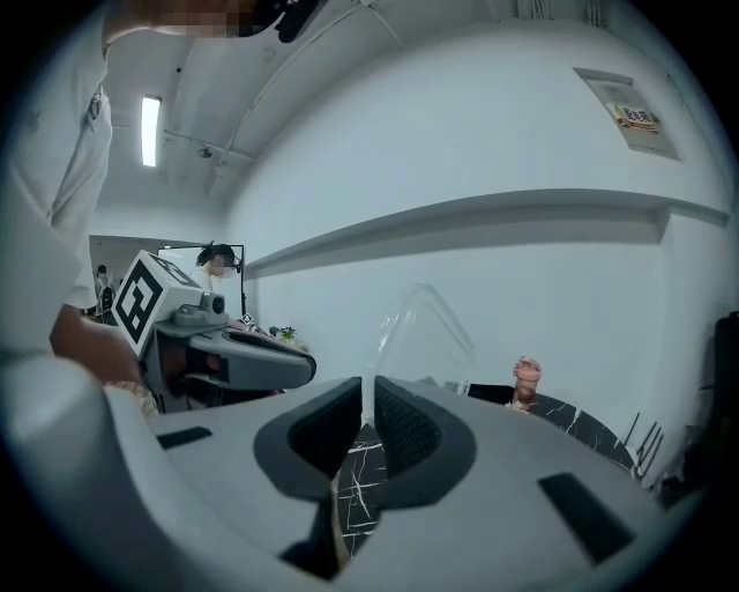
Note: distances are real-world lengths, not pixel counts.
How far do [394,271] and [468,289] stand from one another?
37.0 centimetres

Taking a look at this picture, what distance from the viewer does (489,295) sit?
24.79 inches

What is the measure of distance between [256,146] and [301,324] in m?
2.400

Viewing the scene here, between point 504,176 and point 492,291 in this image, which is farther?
point 492,291

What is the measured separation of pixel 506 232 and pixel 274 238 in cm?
157.5

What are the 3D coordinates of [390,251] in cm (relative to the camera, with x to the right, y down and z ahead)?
(11.9, -21.4, 89.6)

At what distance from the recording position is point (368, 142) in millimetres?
776

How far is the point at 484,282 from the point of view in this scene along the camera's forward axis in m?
0.641

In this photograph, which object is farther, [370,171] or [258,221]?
[258,221]

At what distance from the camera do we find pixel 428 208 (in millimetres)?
648

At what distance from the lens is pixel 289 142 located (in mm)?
1304

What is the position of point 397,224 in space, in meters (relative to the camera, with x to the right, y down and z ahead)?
(0.149, -0.339, 0.837)

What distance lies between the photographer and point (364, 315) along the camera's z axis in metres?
1.005

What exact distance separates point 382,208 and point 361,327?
658 mm

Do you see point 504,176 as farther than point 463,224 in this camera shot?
No

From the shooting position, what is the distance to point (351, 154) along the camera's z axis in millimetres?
846

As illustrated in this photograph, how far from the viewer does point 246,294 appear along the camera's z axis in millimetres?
2231

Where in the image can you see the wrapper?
(425, 334)
